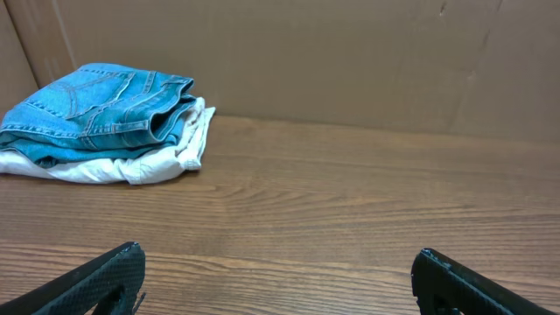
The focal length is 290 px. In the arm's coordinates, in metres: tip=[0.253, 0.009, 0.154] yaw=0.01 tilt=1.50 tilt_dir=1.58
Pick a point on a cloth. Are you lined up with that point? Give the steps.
Cloth: at (160, 165)
Where the gripper would land if lowered vertically: below the image
Offset right in the image ≈ -0.148 m
Offset up in the image ≈ 0.253 m
Image right, in the arm's axes = (cos(yaw), sin(yaw)) = (cos(0.01), sin(0.01)) = (1.000, 0.010)
Image up, in the arm's axes = (-sin(yaw), cos(yaw)) = (-0.010, 1.000)
Move = offset right × image right + offset up × image up = -0.148 × (1.000, 0.010) + 0.253 × (-0.010, 1.000) = (-0.151, 0.252) m
Goal = tip + move = (0.253, 0.009) + (-0.151, 0.252) = (0.102, 0.261) m
Distance to move = √((-0.151)² + 0.252²) = 0.294 m
Lined up (within 0.02 m)? 0.294 ≥ 0.02, so no
